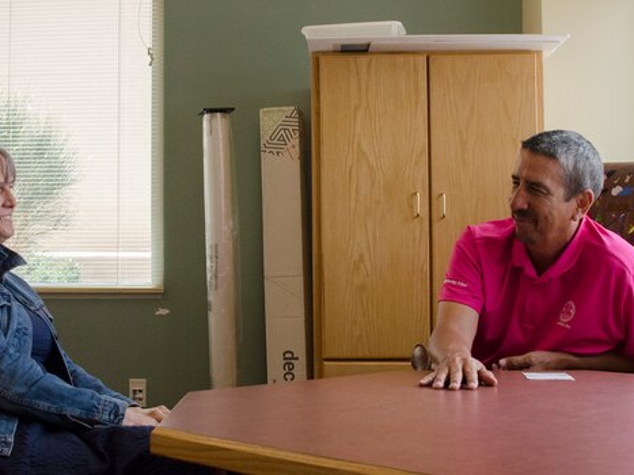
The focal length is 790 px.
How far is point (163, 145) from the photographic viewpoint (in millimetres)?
3745

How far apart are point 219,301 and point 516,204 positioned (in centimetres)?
168

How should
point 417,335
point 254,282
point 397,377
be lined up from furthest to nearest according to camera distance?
point 254,282 → point 417,335 → point 397,377

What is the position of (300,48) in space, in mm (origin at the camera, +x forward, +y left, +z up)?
(3703, 77, 888)

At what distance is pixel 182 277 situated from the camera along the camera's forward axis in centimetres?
373

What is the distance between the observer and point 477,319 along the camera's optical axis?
1.95 meters

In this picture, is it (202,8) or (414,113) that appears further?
(202,8)

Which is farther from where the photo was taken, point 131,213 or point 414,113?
point 131,213

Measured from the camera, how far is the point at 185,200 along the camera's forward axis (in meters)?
3.73

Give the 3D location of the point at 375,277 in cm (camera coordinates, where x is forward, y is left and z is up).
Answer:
(310, -23, -16)

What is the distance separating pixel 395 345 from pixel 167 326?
1.20m

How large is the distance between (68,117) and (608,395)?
3.10m

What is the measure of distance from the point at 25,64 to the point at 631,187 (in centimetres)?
286

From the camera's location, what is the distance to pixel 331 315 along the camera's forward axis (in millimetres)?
3092

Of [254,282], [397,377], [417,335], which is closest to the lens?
[397,377]

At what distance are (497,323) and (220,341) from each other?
1667 mm

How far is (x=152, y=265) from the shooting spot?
12.3ft

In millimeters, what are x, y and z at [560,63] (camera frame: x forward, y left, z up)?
(3410, -1036, 744)

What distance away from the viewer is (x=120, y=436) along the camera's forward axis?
1.59 metres

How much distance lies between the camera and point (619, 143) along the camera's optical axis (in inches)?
132

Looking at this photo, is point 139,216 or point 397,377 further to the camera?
point 139,216

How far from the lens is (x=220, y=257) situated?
3381mm

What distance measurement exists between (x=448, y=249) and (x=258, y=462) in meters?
2.28
